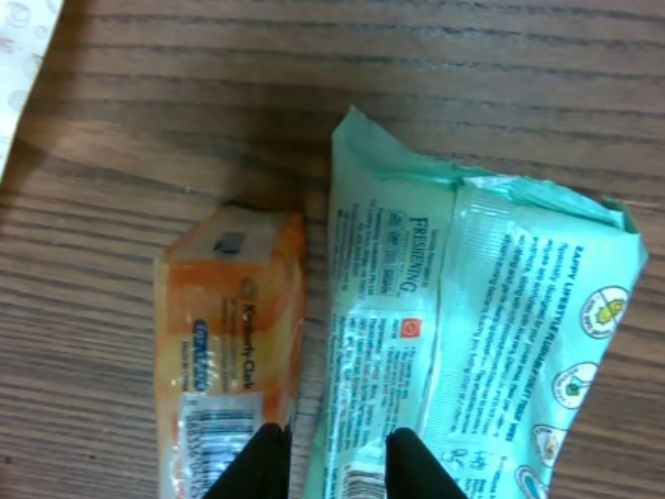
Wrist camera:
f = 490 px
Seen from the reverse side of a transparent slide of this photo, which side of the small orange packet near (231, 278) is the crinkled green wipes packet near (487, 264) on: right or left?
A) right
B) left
B)

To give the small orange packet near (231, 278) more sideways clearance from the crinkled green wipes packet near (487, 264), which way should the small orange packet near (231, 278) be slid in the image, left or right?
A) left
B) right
A)

